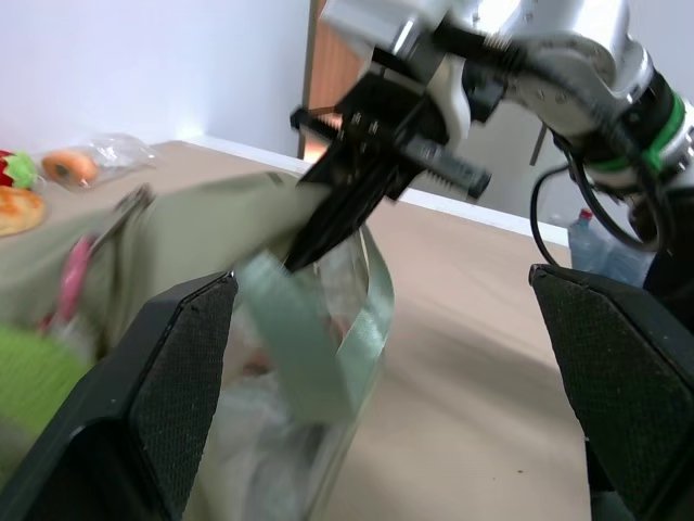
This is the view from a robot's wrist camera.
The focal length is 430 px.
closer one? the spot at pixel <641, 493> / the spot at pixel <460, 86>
spot at pixel <641, 493>

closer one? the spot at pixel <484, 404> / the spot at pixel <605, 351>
spot at pixel <605, 351>

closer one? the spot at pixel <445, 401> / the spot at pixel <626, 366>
spot at pixel <626, 366>

